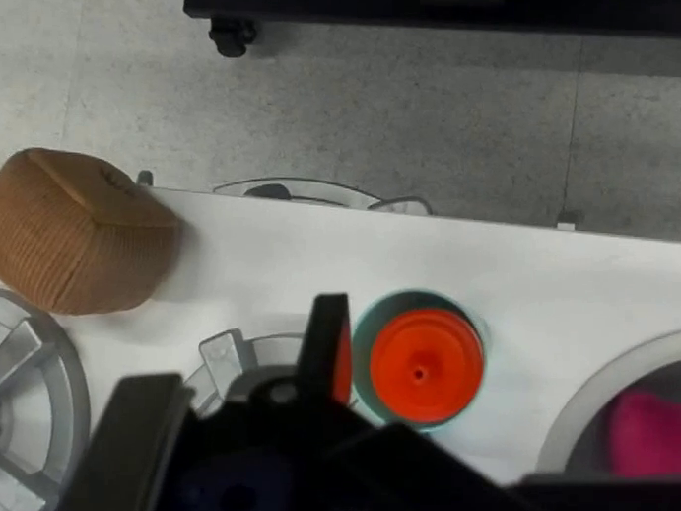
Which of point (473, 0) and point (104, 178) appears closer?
point (104, 178)

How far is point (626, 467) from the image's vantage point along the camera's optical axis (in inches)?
11.61

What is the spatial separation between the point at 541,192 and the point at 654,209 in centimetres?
11.8

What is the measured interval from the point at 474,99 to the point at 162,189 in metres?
0.502

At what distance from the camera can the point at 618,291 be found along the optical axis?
29.2 centimetres

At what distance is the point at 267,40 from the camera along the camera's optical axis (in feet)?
2.825

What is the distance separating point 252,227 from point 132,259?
58mm

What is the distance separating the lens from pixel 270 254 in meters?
0.341

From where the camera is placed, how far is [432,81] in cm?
79.7

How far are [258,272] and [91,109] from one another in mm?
670

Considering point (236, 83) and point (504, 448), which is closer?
point (504, 448)

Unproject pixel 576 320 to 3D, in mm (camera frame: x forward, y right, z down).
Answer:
(297, 99, 27)

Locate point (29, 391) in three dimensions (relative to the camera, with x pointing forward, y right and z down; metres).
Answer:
(0.367, -0.148, 0.065)

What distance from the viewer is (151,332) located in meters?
0.357

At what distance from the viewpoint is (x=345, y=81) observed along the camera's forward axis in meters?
0.828

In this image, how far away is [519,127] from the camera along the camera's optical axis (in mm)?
766
